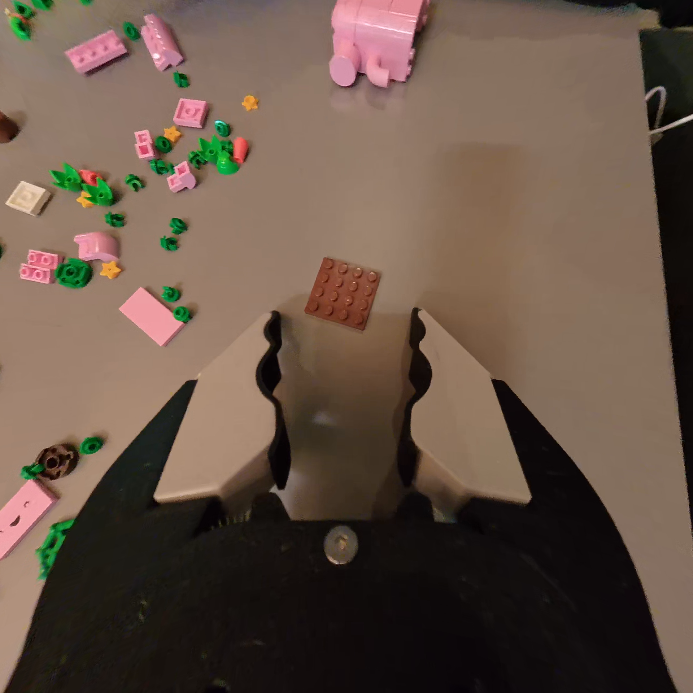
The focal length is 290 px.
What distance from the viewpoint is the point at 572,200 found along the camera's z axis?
0.535 ft

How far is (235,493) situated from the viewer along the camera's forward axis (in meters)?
0.063

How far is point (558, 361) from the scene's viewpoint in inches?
5.74

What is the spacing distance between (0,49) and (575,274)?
0.384 m

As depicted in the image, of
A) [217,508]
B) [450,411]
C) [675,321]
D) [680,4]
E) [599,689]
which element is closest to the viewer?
[599,689]

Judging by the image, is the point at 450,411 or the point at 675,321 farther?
the point at 675,321

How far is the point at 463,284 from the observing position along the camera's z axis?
155 millimetres

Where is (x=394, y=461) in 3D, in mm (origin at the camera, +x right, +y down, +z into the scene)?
(23, 55, 138)

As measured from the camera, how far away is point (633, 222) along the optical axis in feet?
0.524

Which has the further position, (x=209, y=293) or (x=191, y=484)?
(x=209, y=293)

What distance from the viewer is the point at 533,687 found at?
0.037 meters

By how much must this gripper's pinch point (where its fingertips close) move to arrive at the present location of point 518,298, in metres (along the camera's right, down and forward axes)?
(0.090, -0.011, 0.000)

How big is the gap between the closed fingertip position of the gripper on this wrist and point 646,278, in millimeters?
160

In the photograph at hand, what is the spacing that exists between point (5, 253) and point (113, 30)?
6.48 inches

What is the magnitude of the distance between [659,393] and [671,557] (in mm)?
72

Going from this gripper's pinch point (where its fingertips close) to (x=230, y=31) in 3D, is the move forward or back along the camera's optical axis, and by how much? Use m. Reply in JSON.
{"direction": "forward", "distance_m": 0.038}

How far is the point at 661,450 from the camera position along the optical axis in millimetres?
136

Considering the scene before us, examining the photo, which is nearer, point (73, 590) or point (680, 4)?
point (73, 590)

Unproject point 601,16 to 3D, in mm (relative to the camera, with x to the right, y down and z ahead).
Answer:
(165, -214, 188)

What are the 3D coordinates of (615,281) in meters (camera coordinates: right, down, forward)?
(0.142, -0.034, 0.153)

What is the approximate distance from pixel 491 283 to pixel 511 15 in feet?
0.617

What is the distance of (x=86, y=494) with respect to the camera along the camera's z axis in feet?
0.448

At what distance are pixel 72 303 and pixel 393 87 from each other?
0.225 meters

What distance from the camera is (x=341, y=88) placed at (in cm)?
18.1

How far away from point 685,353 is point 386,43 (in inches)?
8.91

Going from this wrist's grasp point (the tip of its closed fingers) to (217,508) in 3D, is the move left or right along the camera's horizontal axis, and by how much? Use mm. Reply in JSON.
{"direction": "left", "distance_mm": 27}

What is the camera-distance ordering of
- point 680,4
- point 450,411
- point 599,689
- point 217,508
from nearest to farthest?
1. point 599,689
2. point 217,508
3. point 450,411
4. point 680,4
